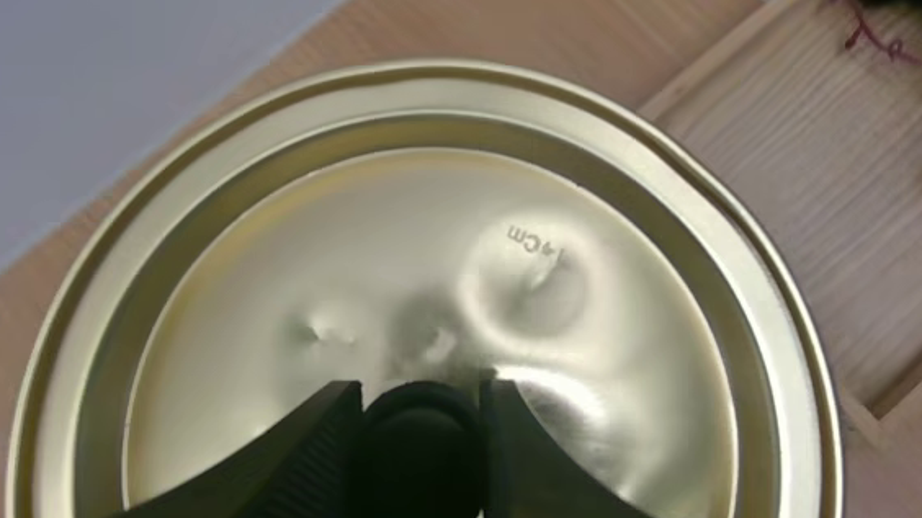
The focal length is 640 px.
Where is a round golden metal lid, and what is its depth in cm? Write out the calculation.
Pixel: (389, 224)
Endpoints: (65, 285), (824, 369)
Apparent span = sqrt((824 - 65)**2 + (369 - 285)**2) = 764 px
Actual span ~ 16.1 cm
Distance from the camera = focal length * actual span / apparent span = 640 * 16.1 / 764 = 13.5 cm
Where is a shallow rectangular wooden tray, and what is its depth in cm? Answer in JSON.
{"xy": [841, 146], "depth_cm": 27.7}
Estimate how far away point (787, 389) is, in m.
0.130
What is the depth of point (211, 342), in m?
0.147
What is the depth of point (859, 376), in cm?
25.6
